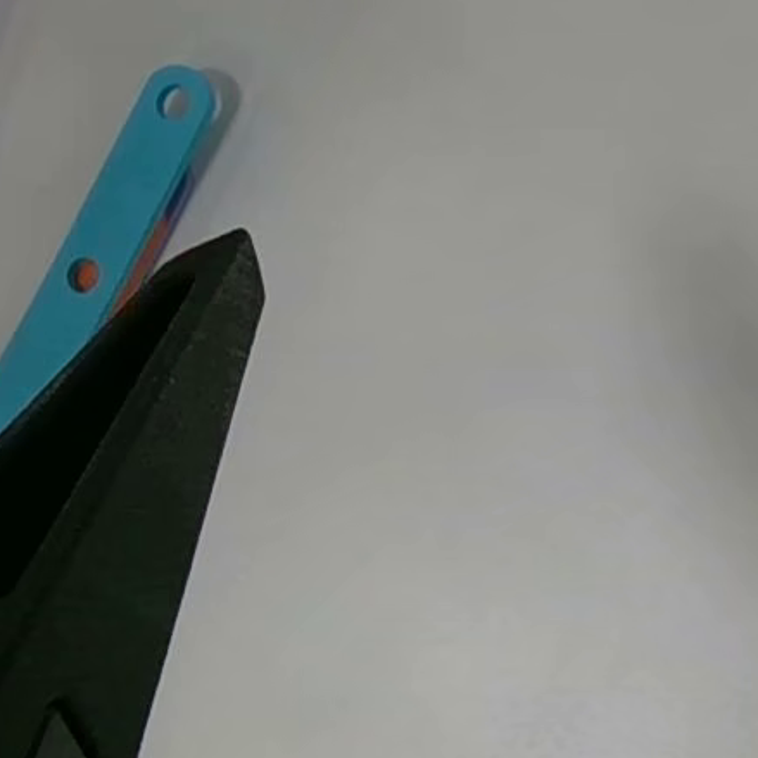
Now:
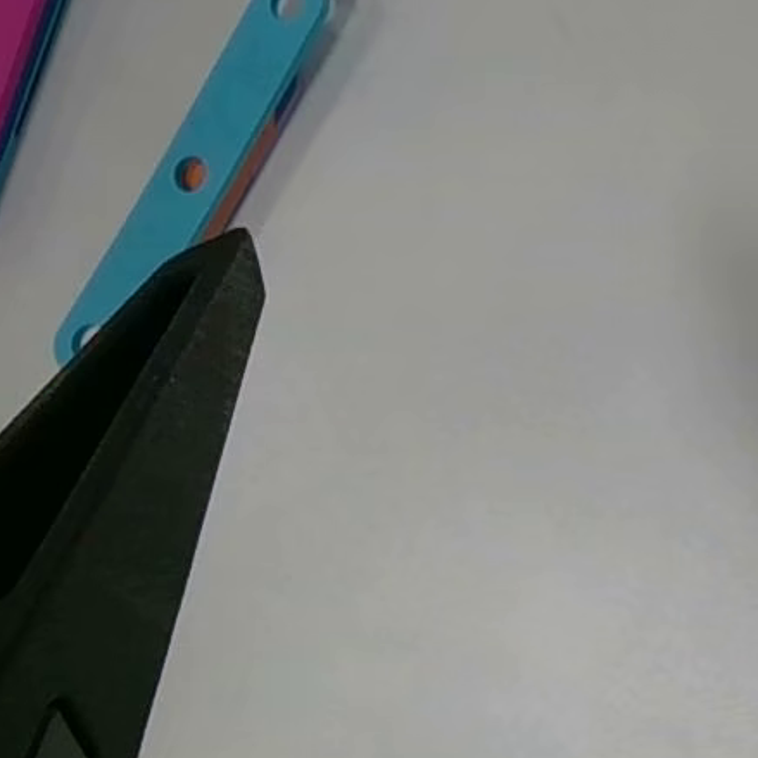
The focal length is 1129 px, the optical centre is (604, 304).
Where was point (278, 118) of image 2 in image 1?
[169, 214]
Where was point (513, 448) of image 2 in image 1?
[420, 525]
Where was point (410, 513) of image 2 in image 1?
[321, 598]
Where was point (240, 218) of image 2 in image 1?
hidden
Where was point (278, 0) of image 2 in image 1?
[164, 101]
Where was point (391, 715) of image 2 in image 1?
out of view
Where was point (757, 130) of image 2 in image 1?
[636, 205]
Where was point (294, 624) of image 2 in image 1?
[211, 717]
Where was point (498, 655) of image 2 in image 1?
[417, 731]
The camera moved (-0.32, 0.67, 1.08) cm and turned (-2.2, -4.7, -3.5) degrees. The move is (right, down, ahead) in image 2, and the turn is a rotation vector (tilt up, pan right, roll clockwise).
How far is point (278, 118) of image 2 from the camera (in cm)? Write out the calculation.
Match in image 1: (169, 214)
Lens distortion: small
With the camera's turn undone = (169, 214) rotated by (2.2, 4.7, 3.5) degrees = (278, 150)
Shift in y = 150 − 118 = 32 px
Pixels from centre = 150 − 304 = -154 px
Depth = (focal length × move down − pixels from centre × move ahead) / shift = (1129 × 0.67 − (-154) × 1.08) / 32 = (756.43 − (-166.32)) / 32 = 922.75 / 32 = 28.8 cm
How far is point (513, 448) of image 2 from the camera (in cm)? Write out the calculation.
Match in image 1: (420, 525)
Lens distortion: small
With the camera's turn undone = (420, 525) rotated by (2.2, 4.7, 3.5) degrees = (503, 470)
Shift in y = 470 − 448 = 22 px
Pixels from centre = 470 − 304 = 166 px
Depth = (focal length × move down − pixels from centre × move ahead) / shift = (1129 × 0.67 − 166 × 1.08) / 22 = (756.43 − 179.28) / 22 = 577.15 / 22 = 26.2 cm
